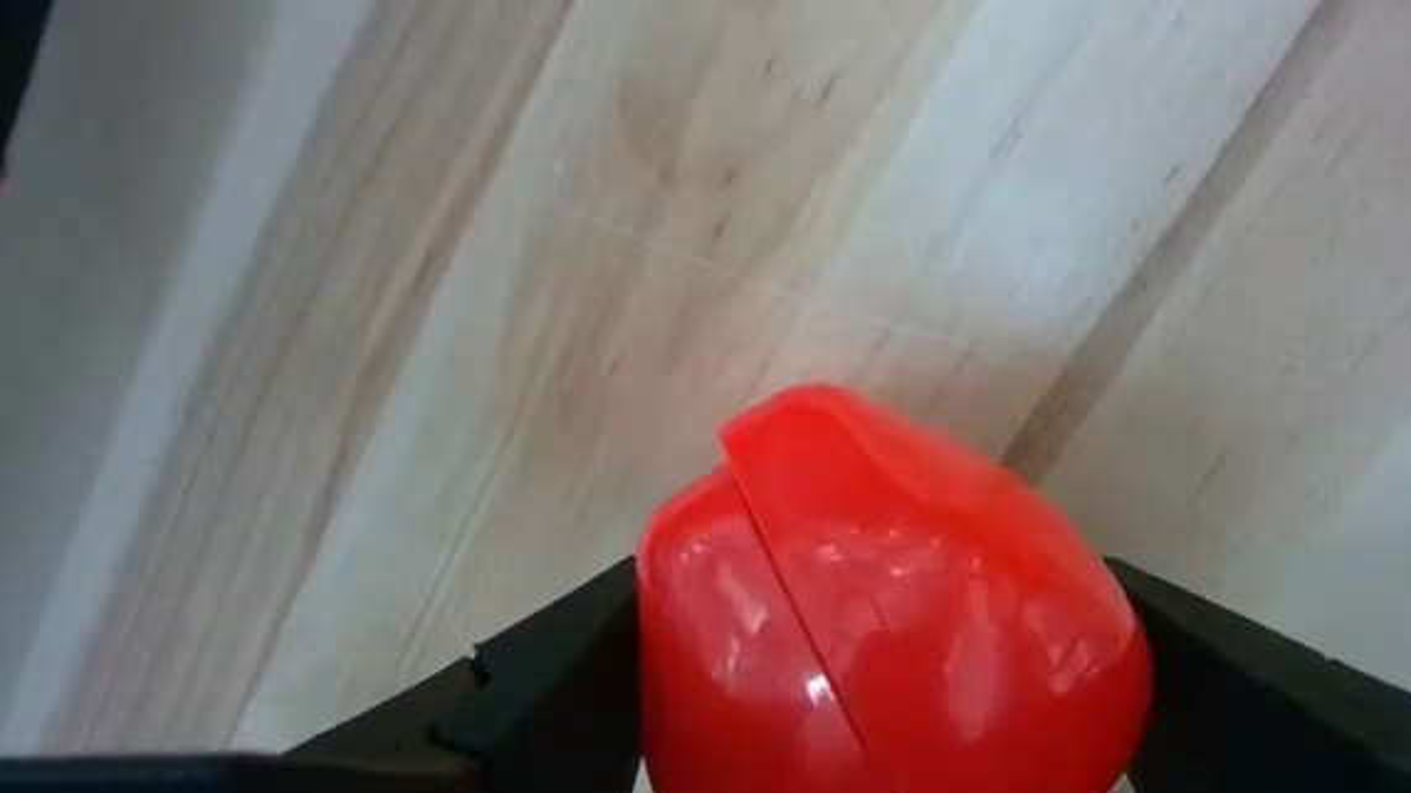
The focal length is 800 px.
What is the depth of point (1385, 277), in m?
0.11
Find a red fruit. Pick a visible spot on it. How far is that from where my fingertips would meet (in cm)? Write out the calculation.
Where the fingertips would meet: at (871, 593), depth ~ 11.0 cm
Red fruit: at (893, 673), depth ~ 7.7 cm
Ahead = object depth - fingertip depth = 7.7 - 11.0 = -3.3 cm
Right of the fingertips ~ -0.1 cm
Down from the fingertips ~ 0.2 cm
Distance = sqrt(ahead**2 + right**2 + down**2) = sqrt((-3.3)**2 + (-0.1)**2 + 0.2**2) = 3.3 cm
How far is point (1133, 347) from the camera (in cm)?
11.4
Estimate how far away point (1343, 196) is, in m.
0.11
